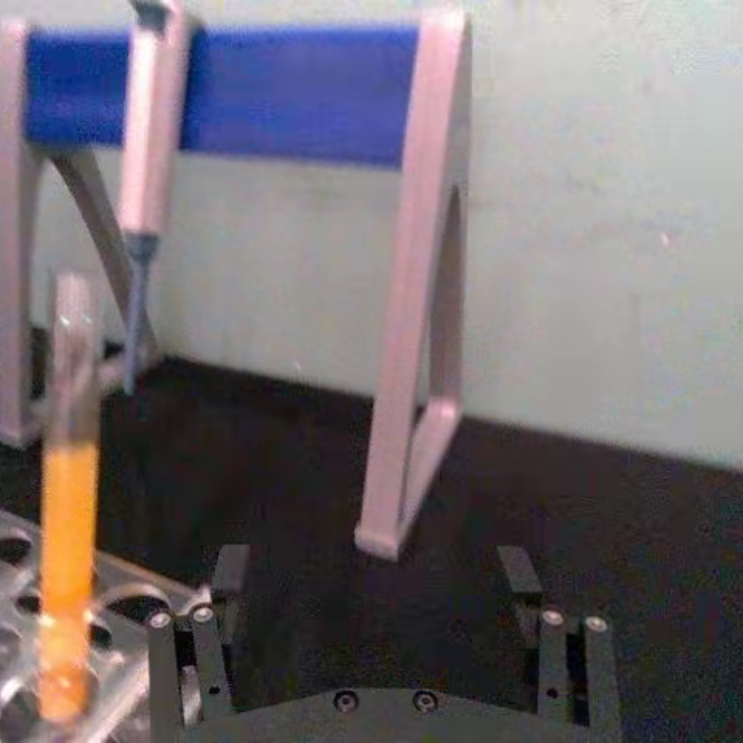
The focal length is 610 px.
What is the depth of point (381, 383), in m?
0.323
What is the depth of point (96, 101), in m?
0.363
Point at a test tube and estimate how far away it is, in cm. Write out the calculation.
Location: (75, 393)
Edges: (42, 496), (94, 498)
Apparent size = sqrt((94 - 42)**2 + (498 - 496)**2) = 52 px
Actual size ~ 1.8 cm
Depth = focal length * actual size / apparent size = 610 * 1.8 / 52 = 21.1 cm
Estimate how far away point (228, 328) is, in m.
0.547
